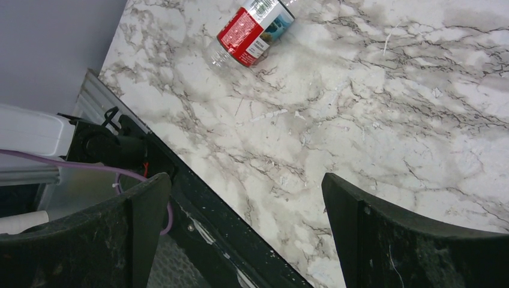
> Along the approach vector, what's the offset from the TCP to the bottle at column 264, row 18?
Around 24.8 cm forward.
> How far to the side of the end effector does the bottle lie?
About 2.0 cm right.
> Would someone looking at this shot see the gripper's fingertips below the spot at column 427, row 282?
No.
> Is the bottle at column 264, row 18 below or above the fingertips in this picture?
The bottle at column 264, row 18 appears above the fingertips in the picture.
